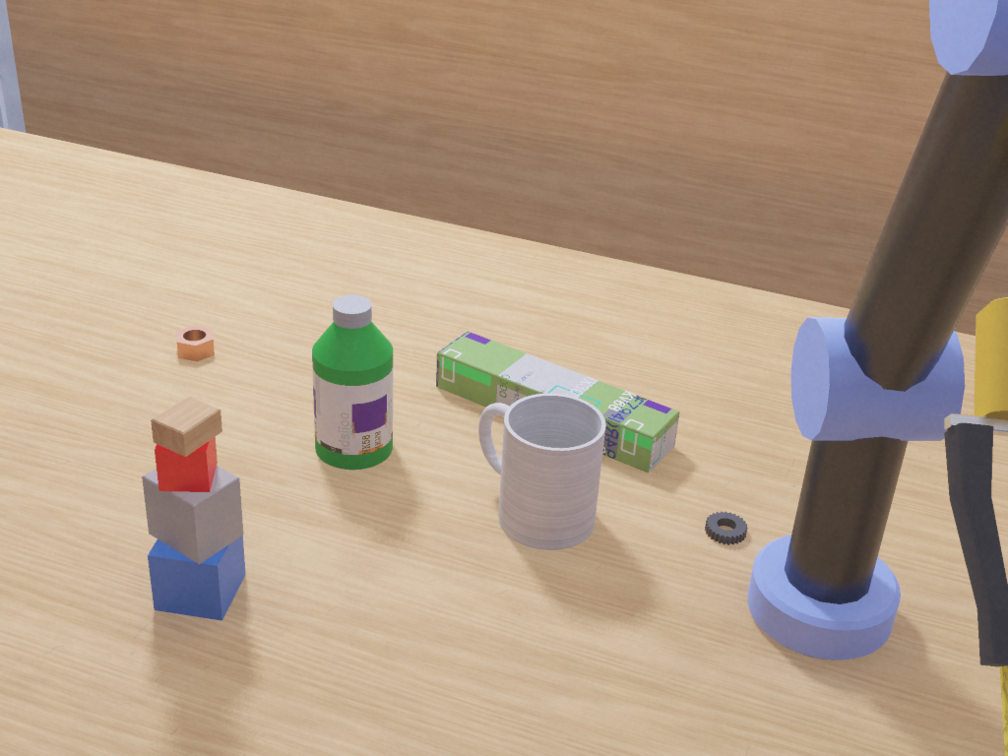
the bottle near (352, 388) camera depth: 1.005 m
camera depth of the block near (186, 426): 0.824 m
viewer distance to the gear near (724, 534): 0.989 m
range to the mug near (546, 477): 0.939 m
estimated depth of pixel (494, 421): 1.115 m
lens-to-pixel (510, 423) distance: 0.973 m
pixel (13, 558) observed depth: 0.937 m
